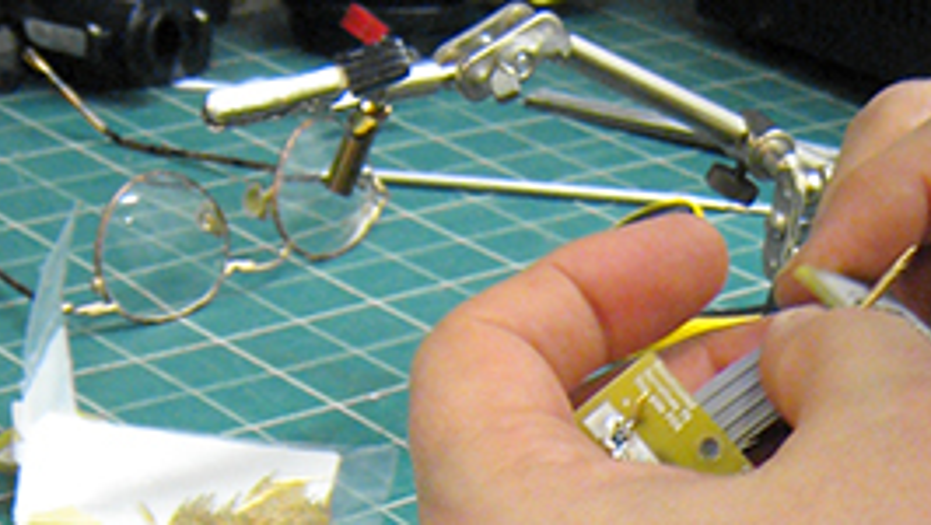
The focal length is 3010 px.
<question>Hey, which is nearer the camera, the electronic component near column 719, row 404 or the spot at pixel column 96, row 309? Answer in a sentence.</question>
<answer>It's the electronic component near column 719, row 404.</answer>
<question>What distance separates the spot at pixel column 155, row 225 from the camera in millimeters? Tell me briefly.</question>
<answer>Looks like 714 millimeters.</answer>
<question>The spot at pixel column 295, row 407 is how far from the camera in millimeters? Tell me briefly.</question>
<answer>Somewhere near 669 millimeters.</answer>
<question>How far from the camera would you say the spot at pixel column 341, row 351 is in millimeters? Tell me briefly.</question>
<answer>About 698 millimeters.</answer>
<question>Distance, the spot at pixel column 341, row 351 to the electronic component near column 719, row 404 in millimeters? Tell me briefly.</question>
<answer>About 224 millimeters, straight-line.</answer>
